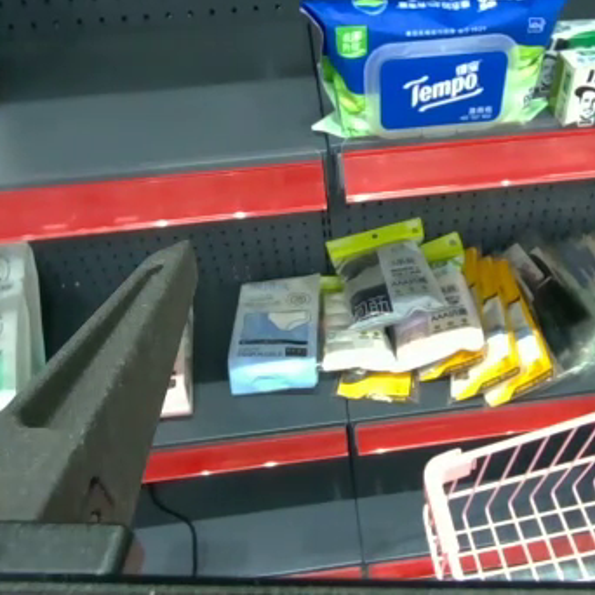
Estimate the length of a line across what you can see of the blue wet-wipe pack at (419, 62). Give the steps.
Physical size: about 16.8 cm
Endpoints: (320, 72), (545, 50)
Size in pixels = sqrt((545 - 320)^2 + (72 - 50)^2) = 226 px
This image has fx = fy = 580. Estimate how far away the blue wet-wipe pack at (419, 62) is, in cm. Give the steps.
Distance from the camera = focal length * physical size / size in pixels = 580 * 16.8 / 226 = 43.1 cm
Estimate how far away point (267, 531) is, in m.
1.042
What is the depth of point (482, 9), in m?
0.403
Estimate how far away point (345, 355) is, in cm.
77.1
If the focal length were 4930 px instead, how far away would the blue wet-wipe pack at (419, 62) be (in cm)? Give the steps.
Distance from the camera = focal length * physical size / size in pixels = 4930 * 16.8 / 226 = 366.5 cm
